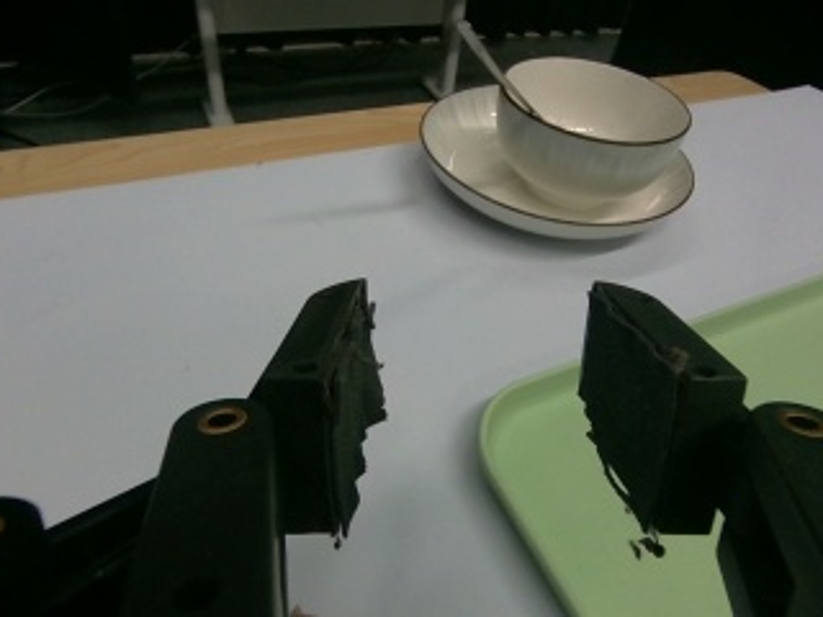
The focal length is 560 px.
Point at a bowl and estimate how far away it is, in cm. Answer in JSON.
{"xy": [587, 152], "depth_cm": 29.9}
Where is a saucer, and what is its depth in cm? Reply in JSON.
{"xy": [459, 137], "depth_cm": 40.3}
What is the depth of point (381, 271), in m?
0.311
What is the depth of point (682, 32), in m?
1.343
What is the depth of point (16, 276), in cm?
27.9
